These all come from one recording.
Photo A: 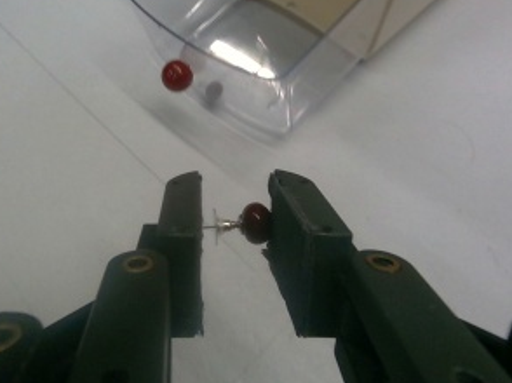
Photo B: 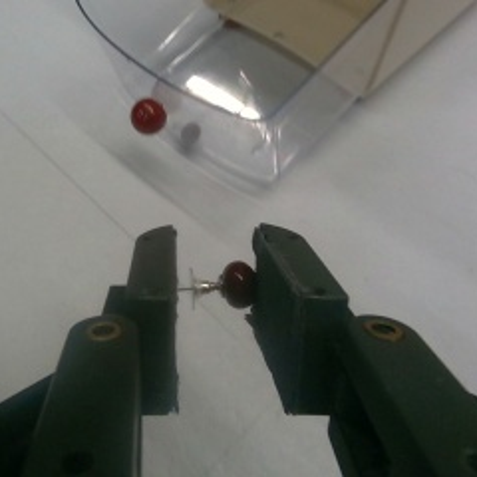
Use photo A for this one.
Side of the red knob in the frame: left.
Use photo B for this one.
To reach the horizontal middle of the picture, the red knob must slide right.
